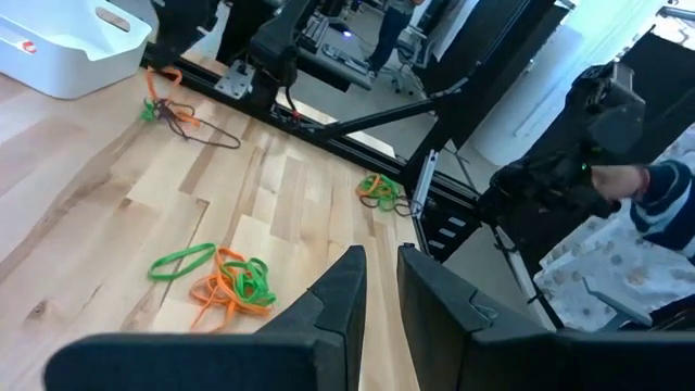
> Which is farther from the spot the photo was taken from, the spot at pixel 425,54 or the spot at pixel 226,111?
The spot at pixel 425,54
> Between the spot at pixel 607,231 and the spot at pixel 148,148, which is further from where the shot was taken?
The spot at pixel 607,231
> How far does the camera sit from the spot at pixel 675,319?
Approx. 172 centimeters
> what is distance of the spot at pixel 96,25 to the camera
Approx. 58 centimeters
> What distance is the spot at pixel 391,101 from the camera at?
Approx. 456 centimeters
